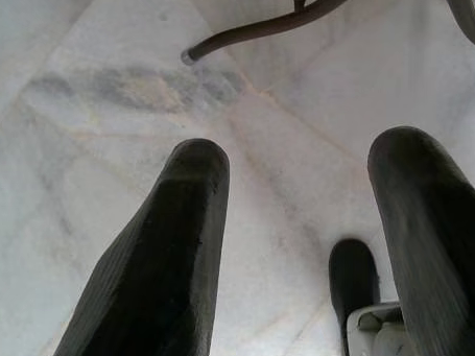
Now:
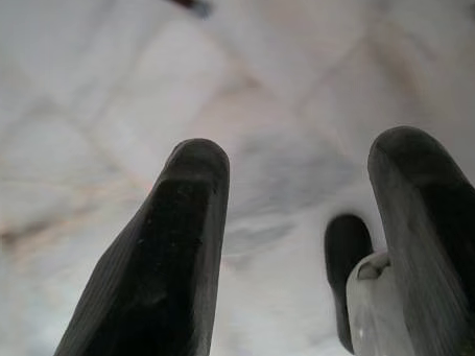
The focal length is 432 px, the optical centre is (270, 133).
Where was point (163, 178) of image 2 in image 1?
on the gripper
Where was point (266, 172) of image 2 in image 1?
hidden
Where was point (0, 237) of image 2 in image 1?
out of view
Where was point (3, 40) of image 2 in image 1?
out of view
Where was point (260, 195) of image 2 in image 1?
hidden
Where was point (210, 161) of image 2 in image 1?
on the gripper
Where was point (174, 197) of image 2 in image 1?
on the gripper
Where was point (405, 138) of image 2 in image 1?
on the gripper
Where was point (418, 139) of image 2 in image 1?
on the gripper
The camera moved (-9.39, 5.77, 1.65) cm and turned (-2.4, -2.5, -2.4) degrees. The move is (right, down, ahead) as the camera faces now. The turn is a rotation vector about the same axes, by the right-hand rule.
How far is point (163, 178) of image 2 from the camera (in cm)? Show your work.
Match in image 1: it moves with the camera, so can't triangulate
Estimated depth ~ 7.8 cm
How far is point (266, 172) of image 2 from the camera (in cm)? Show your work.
Match in image 1: hidden, so can't triangulate
Estimated depth ~ 65.3 cm
